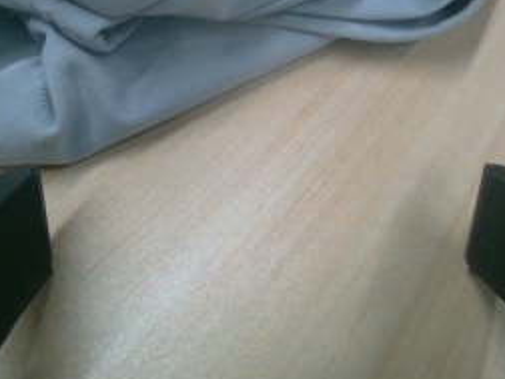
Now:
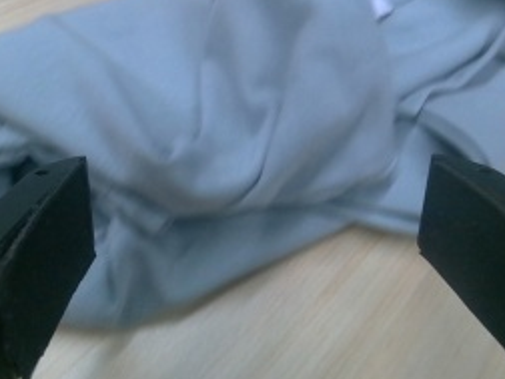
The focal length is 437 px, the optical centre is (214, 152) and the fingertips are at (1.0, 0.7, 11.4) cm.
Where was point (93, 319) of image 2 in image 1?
[30, 148]
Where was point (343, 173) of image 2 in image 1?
out of view
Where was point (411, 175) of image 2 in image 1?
out of view
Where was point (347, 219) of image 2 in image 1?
[323, 37]
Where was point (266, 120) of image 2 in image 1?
out of view
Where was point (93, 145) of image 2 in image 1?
out of view
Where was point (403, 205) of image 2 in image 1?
[383, 10]
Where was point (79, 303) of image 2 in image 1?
[8, 130]
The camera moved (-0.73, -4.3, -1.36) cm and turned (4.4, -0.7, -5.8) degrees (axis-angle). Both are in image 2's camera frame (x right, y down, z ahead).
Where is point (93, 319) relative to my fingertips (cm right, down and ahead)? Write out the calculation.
In image 1: (30, 148)
Lens distortion: small
With the camera's turn undone = (30, 148) rotated by (-4.4, 0.7, 5.8) degrees = (36, 163)
Parallax in y = 163 − 319 = -156 px
Pixels from centre = 163 − 152 = 11 px
Depth = (focal length × move down − pixels from centre × move ahead) / parallax = (437 × (-4.3) − 11 × (-1.36)) / (-156) = (-1879.1 − (-14.96)) / (-156) = -1864.14 / (-156) = 11.9 cm
Right of the camera = (x − centre x) × depth / focal length = (93 − 214) × 11.9 / 437 = -3.3 cm
Down from the camera = (y − centre y) × depth / focal length = (319 − 152) × 11.9 / 437 = 4.5 cm
From the fingertips = (right, down, depth) − fingertips = (-3.3, 4.5, 11.9) − (1.0, 0.7, 11.4) = (-4.3, 3.8, 0.5) cm
Between the fingers? no
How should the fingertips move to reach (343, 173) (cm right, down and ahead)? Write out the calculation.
In image 1: out of view, so can't triangulate
Depth ≈ 11.1 cm
Right of the camera = (x − centre x) × depth / focal length = (343 − 214) × 11.1 / 437 = 3.3 cm
Down from the camera = (y − centre y) × depth / focal length = (173 − 152) × 11.1 / 437 = 0.5 cm
From the fingertips = (right, down, depth) − fingertips = (3.3, 0.5, 11.1) − (1.0, 0.7, 11.4) = (2.3, -0.2, -0.3) cm
Between the fingers? maybe
